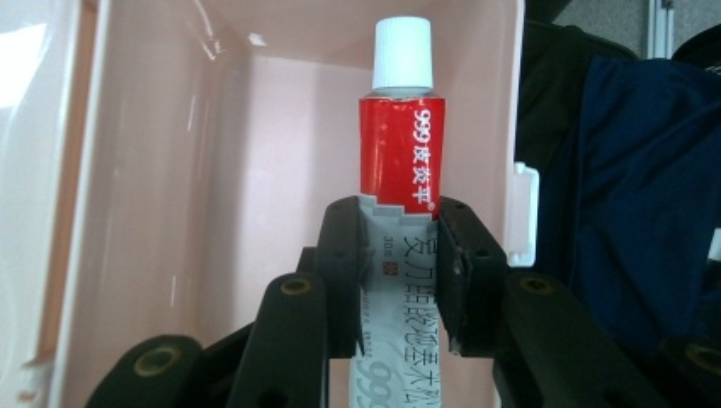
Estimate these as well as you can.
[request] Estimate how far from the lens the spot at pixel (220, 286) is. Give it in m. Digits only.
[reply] 0.248
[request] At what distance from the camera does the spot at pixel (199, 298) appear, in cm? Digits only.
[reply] 24.5
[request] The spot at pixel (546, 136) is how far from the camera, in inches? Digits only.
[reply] 13.4
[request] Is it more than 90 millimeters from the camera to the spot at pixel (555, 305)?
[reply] no
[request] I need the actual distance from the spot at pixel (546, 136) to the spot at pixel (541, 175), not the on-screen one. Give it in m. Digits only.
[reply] 0.036
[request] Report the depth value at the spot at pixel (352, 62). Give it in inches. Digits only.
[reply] 10.3
